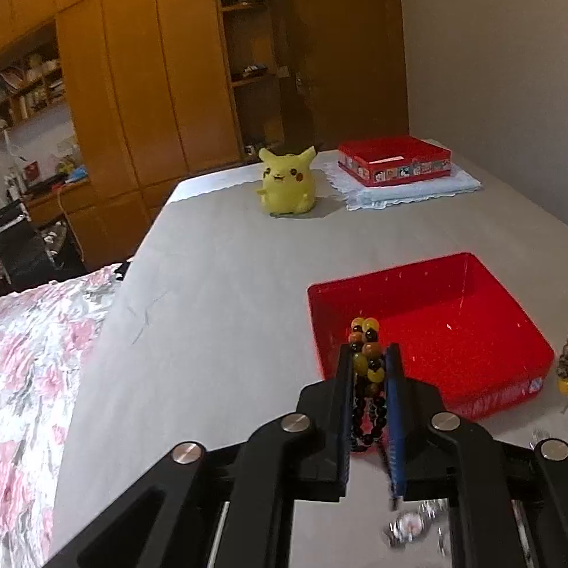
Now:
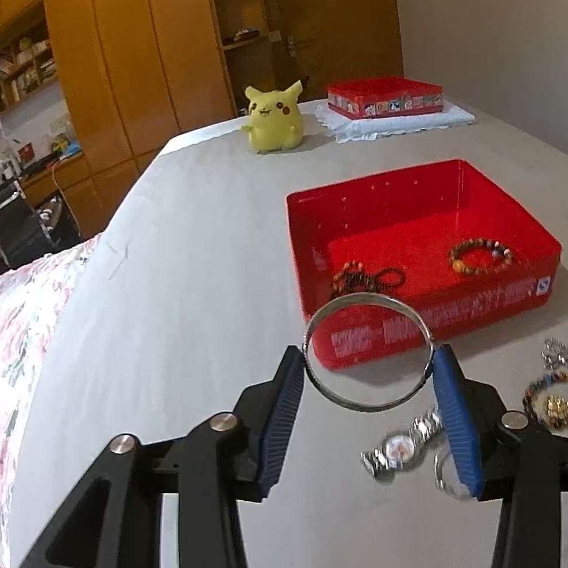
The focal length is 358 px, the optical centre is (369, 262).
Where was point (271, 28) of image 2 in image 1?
[279, 64]
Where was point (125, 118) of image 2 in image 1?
[133, 148]
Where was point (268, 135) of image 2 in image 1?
[281, 200]
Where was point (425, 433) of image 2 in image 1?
[431, 513]
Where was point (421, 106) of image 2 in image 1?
[430, 171]
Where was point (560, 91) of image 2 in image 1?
[562, 146]
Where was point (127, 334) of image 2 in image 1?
[158, 407]
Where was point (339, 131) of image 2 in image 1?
[349, 196]
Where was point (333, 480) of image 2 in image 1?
[357, 548]
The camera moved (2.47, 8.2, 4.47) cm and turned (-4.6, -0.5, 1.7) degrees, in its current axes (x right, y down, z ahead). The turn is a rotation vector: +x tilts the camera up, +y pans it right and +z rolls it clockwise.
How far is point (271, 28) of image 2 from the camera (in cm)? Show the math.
In image 1: (279, 64)
Lens distortion: too large to triangulate
Depth by eye ≈ 213.7 cm
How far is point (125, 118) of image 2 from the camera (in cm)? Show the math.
In image 1: (133, 148)
Lens distortion: too large to triangulate
Depth by eye ≈ 172.0 cm
